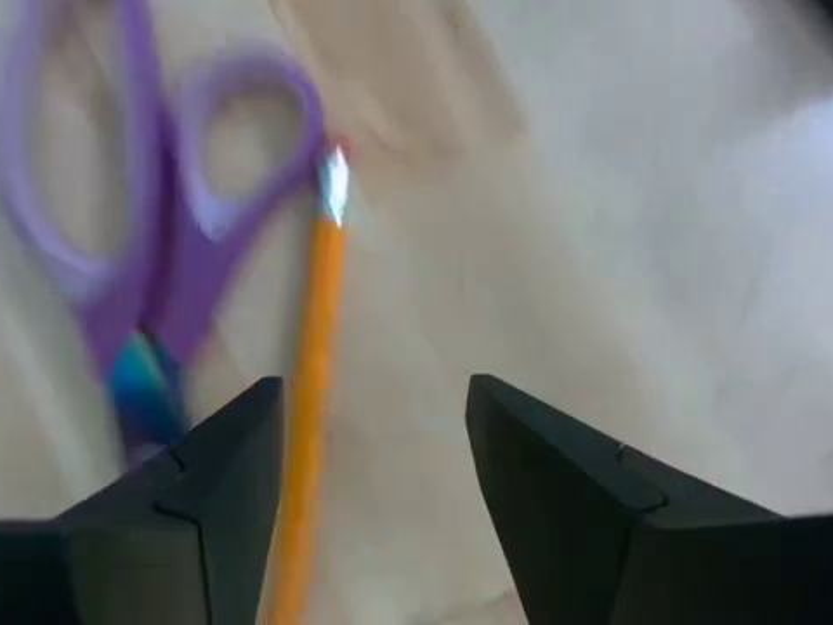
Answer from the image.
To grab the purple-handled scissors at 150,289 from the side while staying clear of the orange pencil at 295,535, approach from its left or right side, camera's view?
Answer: Left.
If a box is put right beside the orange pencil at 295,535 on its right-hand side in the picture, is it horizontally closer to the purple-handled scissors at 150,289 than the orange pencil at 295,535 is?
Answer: No.
